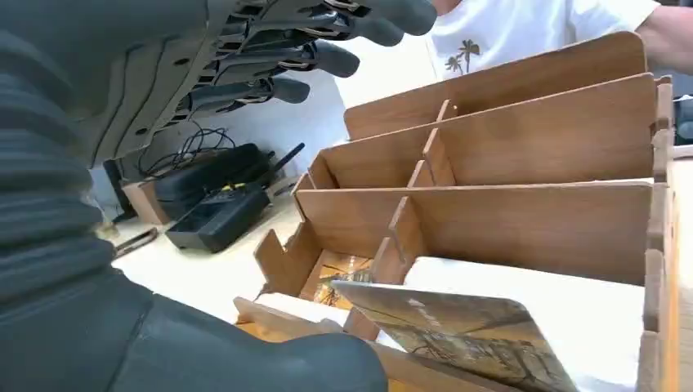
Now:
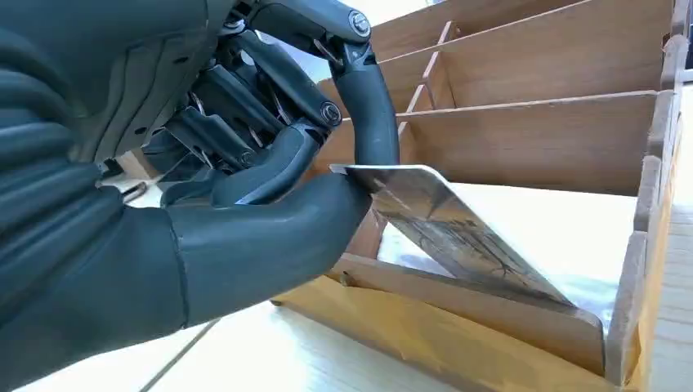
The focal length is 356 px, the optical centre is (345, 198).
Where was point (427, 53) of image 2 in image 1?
[427, 129]
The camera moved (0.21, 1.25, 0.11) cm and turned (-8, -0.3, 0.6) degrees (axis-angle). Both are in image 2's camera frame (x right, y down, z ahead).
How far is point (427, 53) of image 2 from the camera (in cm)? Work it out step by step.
Same point in image 1: (427, 129)
Lens distortion: small
With the camera's turn undone = (427, 129) rotated by (8, 0.3, -0.6) degrees = (431, 75)
Shift in y = 75 - 53 = 22 px
Pixels from centre = 75 - 198 = -123 px
Depth = (focal length × move down - pixels from centre × move ahead) / shift = (356 × 1.25 - (-123) × 0.11) / 22 = (445 - (-13.53)) / 22 = 458.53 / 22 = 20.8 cm
